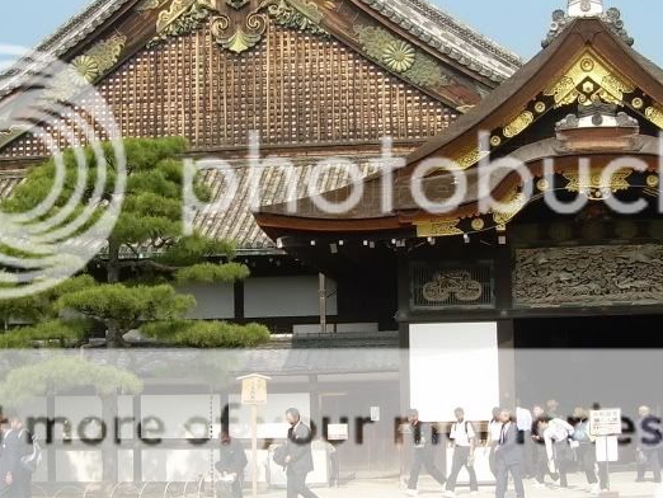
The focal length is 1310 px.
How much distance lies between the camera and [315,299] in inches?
1039

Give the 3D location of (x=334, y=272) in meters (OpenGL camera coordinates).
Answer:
(0.06, -0.44, -24.74)

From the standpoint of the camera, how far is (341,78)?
29569 millimetres

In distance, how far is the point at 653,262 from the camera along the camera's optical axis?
2181cm

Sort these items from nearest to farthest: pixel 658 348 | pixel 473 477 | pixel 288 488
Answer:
pixel 288 488 → pixel 473 477 → pixel 658 348

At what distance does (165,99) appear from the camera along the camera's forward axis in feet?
99.2

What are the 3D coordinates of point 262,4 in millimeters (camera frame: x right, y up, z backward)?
(-1606, 5675, -30301)

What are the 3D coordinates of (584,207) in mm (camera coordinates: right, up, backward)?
(4146, 676, -21369)

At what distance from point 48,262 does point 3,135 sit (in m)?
10.4

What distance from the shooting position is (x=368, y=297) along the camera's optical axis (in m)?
26.0

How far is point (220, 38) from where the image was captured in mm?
30398

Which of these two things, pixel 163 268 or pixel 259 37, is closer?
pixel 163 268

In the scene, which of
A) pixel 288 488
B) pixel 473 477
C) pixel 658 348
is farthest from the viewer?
pixel 658 348

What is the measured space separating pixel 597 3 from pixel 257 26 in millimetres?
10120

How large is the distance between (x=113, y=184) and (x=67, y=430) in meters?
5.10

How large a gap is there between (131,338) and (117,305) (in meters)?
1.83

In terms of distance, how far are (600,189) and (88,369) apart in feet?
27.4

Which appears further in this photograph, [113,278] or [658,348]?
[658,348]

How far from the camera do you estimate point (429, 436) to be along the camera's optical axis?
21154 millimetres

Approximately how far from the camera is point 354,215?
829 inches

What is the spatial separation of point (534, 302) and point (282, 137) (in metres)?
9.43

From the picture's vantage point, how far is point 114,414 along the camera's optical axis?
23388 millimetres

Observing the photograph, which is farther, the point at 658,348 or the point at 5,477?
the point at 658,348
